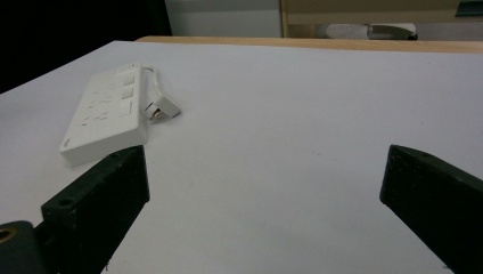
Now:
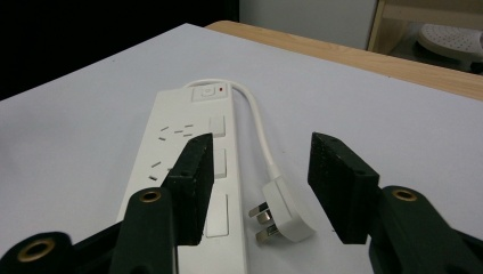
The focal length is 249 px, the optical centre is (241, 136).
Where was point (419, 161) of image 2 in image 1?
[244, 77]
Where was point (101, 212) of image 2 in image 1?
[61, 137]
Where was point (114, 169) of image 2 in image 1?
[67, 120]
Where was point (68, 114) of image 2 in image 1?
[27, 105]
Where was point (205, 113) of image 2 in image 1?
[122, 77]
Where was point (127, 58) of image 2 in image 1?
[68, 69]
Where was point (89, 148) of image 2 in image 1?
[47, 116]
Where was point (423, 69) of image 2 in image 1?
[271, 40]
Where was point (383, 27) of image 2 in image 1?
[292, 32]
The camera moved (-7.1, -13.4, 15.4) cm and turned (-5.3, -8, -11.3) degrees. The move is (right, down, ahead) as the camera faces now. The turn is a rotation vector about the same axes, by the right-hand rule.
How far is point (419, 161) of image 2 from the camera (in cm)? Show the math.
Same point in image 1: (244, 77)
Lens distortion: small
Without the rotation = (244, 77) rotated by (5.3, 8, 11.3) degrees = (294, 56)
Parallax in x = 294 - 419 = -125 px
Pixels from centre = 294 - 241 = 53 px
Depth = (focal length * move right - pixels from centre * move ahead) / parallax = (249 * (-7.1) - 53 * 15.4) / (-125) = (-1767.9 - 816.2) / (-125) = -2584.1 / (-125) = 20.7 cm
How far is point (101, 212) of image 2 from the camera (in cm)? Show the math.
Same point in image 1: (61, 137)
Lens distortion: small
Without the rotation = (61, 137) rotated by (5.3, 8, 11.3) degrees = (113, 85)
Parallax in y = 85 - 212 = -127 px
Pixels from centre = 85 - 136 = -51 px
Depth = (focal length * move down - pixels from centre * move ahead) / parallax = (249 * (-13.4) - (-51) * 15.4) / (-127) = (-3336.6 - (-785.4)) / (-127) = -2551.2 / (-127) = 20.1 cm
